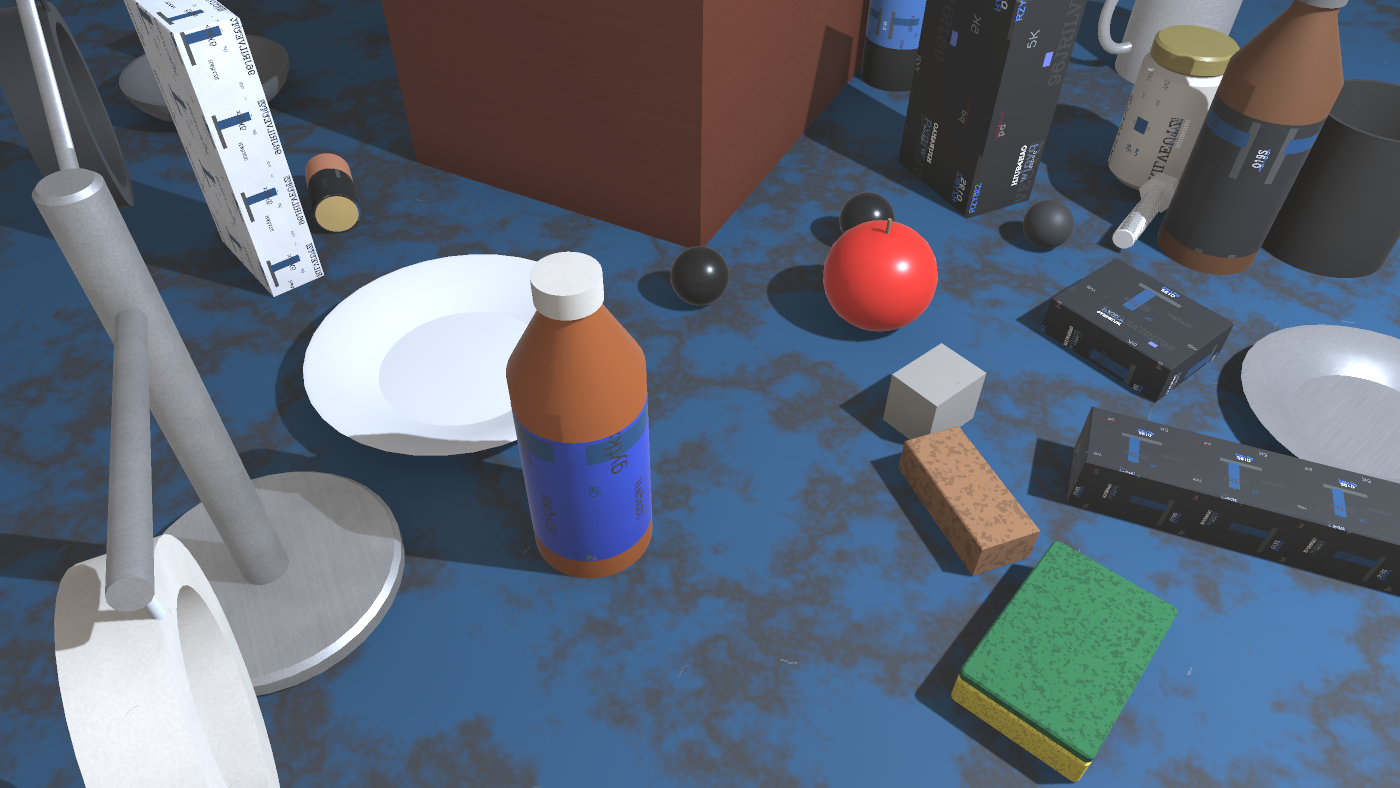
Input: What's the front-to-back distance from the bottle at (581, 423) to the box at (229, 136), relative to the camera, in mm? Leave out the unit.
Output: 162
Input: What's the front-to-back distance from the spot at pixel (1351, 391) to the spot at pixel (127, 87), relative to the camera, in mm? Leave out the unit.
Output: 213
Input: Please determine how far apart the plate at (424, 356) and the battery at (332, 193) are. Measure in mm. Leave out the unit.
Output: 170
Input: Give me the range from the camera to the plate at (424, 356). Measure in mm. Leave out the unit.
Output: 609
